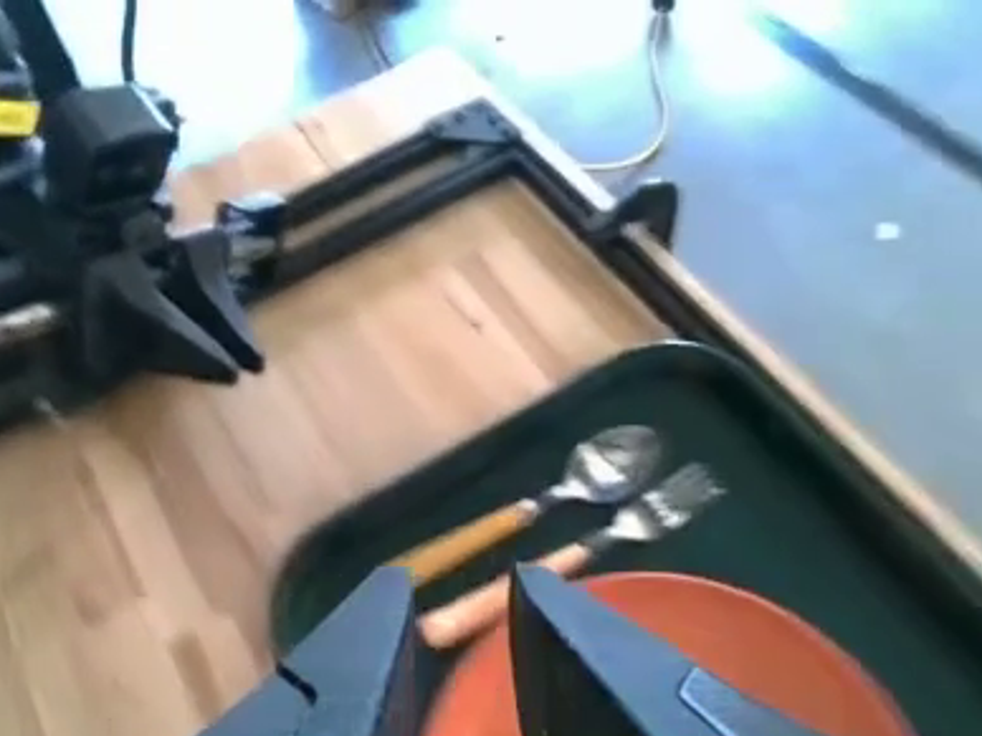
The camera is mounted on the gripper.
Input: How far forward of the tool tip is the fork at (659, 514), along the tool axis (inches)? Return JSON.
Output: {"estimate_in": 15}
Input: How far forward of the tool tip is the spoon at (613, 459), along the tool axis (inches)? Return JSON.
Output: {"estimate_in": 15}
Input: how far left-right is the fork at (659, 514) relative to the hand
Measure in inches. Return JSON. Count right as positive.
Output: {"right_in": 6}
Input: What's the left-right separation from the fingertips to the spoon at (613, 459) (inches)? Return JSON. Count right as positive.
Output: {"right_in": 5}
